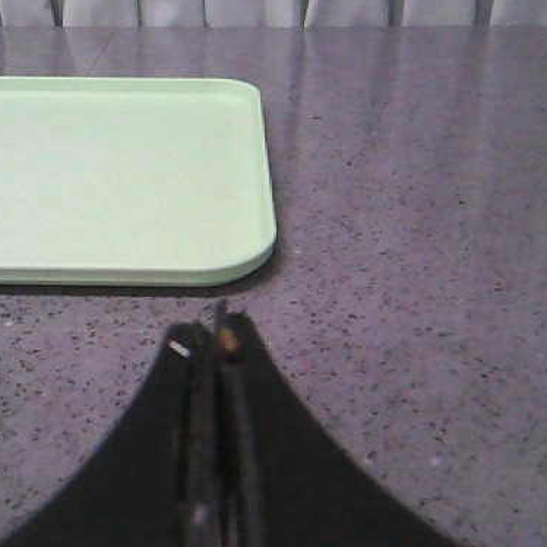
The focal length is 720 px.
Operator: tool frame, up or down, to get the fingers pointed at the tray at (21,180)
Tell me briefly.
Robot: Move down.
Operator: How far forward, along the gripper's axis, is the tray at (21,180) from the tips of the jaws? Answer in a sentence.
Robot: The fingertips would draw level with the tray at (21,180) after a forward move of 26.8 centimeters.
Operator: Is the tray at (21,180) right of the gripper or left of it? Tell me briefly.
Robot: The tray at (21,180) is positioned to the gripper's left.
